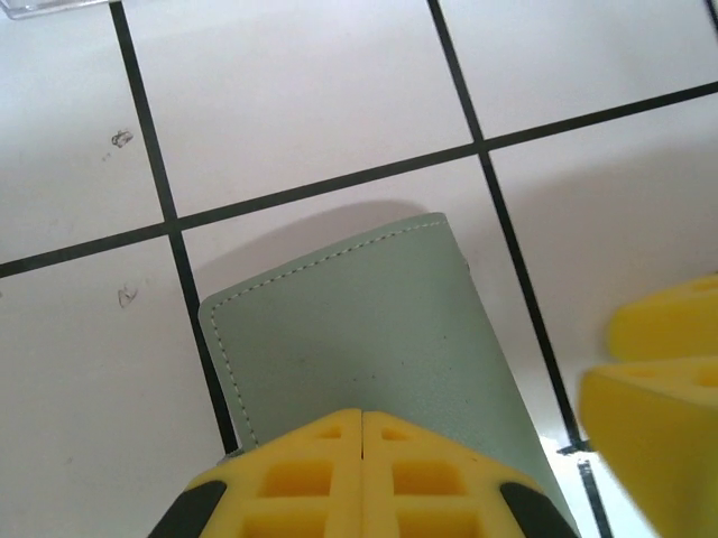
**Distance of the holder seen at (x=359, y=325) from the lens?**
around 113 mm

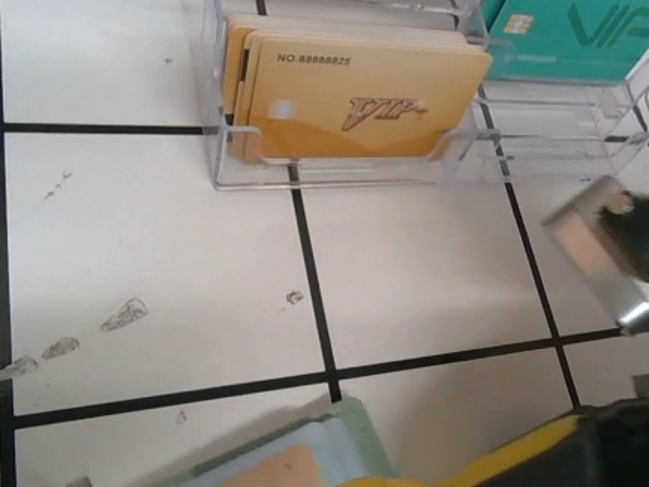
**Distance of the spot at (x=459, y=399) from the lens?**
around 216 mm

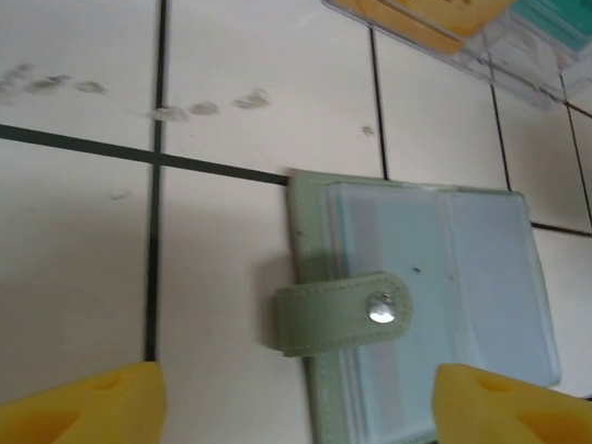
**Distance of the spot at (x=527, y=254) from the lens?**
around 229 mm

